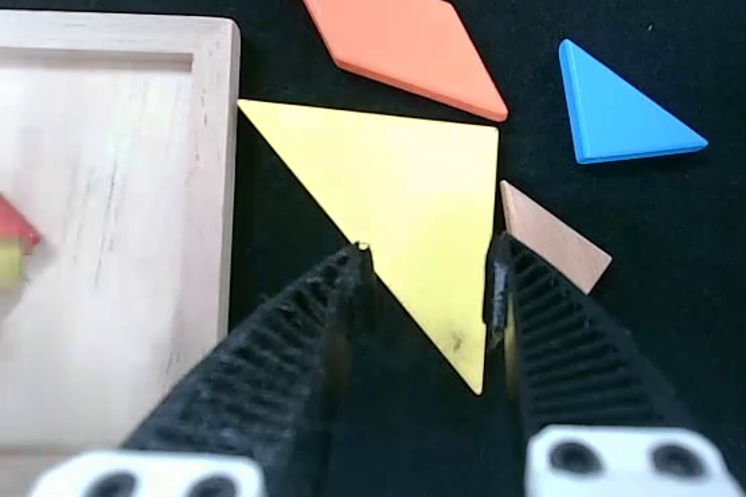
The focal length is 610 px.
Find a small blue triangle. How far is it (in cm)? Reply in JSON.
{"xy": [617, 116], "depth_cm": 16.4}
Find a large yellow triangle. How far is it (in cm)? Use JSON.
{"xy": [405, 198], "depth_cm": 15.9}
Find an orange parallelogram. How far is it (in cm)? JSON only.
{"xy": [393, 32], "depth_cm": 16.7}
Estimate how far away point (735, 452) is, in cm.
16.1
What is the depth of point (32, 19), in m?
0.161
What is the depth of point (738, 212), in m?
0.171
